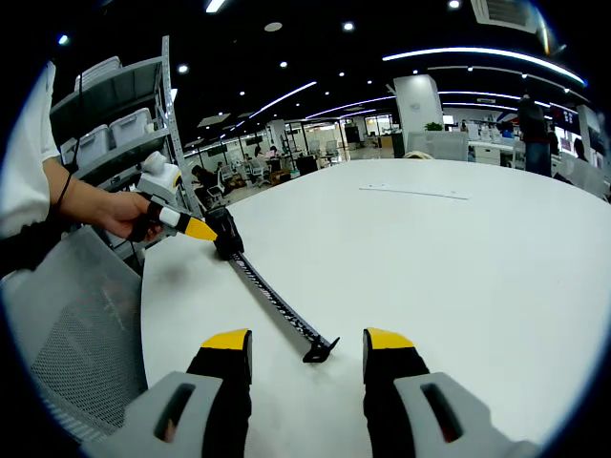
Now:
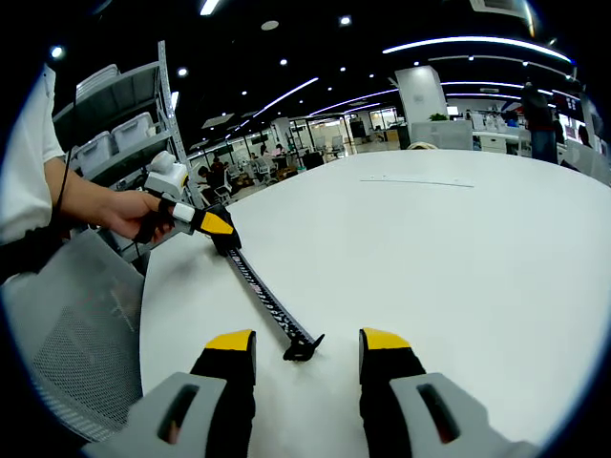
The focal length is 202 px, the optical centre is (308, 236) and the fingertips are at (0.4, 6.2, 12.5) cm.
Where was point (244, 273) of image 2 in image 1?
[251, 278]
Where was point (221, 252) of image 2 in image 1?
[223, 256]
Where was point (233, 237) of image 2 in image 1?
[236, 240]
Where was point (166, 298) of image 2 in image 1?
[166, 298]
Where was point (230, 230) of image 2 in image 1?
[232, 233]
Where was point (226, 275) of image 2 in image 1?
[229, 277]
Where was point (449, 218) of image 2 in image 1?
[446, 229]
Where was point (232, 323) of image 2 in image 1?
[233, 324]
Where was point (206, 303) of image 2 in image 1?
[211, 305]
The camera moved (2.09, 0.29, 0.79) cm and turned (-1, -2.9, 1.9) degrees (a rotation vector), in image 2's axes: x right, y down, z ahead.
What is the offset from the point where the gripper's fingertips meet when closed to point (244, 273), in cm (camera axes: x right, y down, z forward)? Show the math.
Same point in image 1: (251, 278)
Lens distortion: small
With the camera's turn undone = (251, 278) rotated by (1, 2.9, -1.9) degrees = (263, 275)
Shift in x = 263 - 244 = 19 px
Pixels from centre = 263 - 308 = -45 px
Depth = (focal length * move right - pixels from centre * move ahead) / shift = (202 * 2.09 - (-45) * 0.79) / 19 = (422.18 - (-35.55)) / 19 = 457.73 / 19 = 24.1 cm
Right of the camera ~ -8.0 cm
Down from the camera ~ 4.6 cm
From the fingertips = (right, down, depth) - fingertips = (-8.0, 4.6, 24.1) - (0.4, 6.2, 12.5) = (-8.4, -1.6, 11.6) cm
Between the fingers? no
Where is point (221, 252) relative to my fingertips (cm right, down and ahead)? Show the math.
Same point in image 1: (223, 256)
Lens distortion: small
With the camera's turn undone = (223, 256) rotated by (1, 2.9, -1.9) degrees = (236, 255)
Shift in x = 236 - 221 = 15 px
Pixels from centre = 236 - 308 = -72 px
Depth = (focal length * move right - pixels from centre * move ahead) / shift = (202 * 2.09 - (-72) * 0.79) / 15 = (422.18 - (-56.88)) / 15 = 479.06 / 15 = 31.9 cm
Right of the camera ~ -14.8 cm
Down from the camera ~ 2.7 cm
From the fingertips = (right, down, depth) - fingertips = (-14.8, 2.7, 31.9) - (0.4, 6.2, 12.5) = (-15.2, -3.5, 19.4) cm
Between the fingers? no
